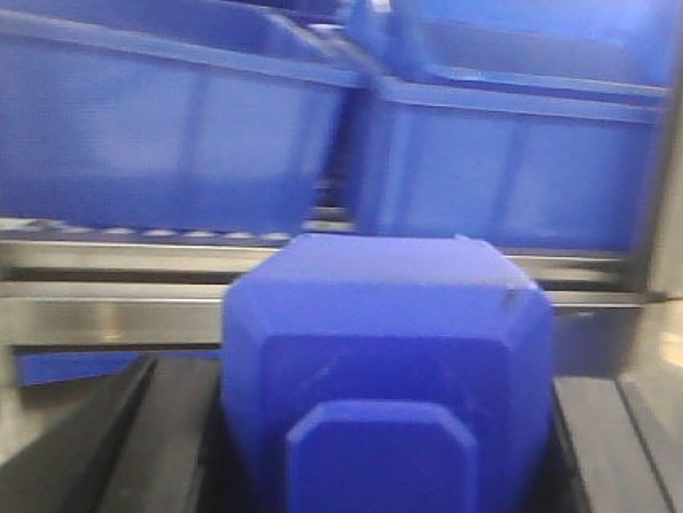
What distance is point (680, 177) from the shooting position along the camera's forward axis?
0.694 m

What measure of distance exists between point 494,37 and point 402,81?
266 millimetres

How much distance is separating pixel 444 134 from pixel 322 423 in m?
0.642

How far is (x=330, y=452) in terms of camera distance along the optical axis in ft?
0.290

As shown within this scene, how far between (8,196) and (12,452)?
0.237 meters

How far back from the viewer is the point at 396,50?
2.449ft

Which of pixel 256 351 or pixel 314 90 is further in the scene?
pixel 314 90

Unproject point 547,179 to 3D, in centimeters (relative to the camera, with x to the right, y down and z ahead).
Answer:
(19.6, -7.4, 75.2)

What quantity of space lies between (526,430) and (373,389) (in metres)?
0.020

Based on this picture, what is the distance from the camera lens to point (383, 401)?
0.295 feet

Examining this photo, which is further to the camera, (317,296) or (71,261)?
(71,261)

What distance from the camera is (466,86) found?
694 millimetres

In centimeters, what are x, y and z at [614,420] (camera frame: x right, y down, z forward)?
(3.5, 2.1, 10.1)

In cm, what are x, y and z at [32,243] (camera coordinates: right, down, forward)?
(-24.5, -1.0, 64.3)

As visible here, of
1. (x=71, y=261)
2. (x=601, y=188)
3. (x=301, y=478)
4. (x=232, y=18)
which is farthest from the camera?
(x=232, y=18)

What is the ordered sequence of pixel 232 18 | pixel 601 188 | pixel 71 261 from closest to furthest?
pixel 71 261
pixel 601 188
pixel 232 18

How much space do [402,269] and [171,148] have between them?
60.6cm

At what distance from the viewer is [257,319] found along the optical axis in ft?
0.307

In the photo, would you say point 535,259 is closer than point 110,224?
No

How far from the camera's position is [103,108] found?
2.150 ft

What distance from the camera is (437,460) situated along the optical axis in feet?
0.292

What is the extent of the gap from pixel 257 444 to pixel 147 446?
0.51 inches

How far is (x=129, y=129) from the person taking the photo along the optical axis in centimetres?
67.0
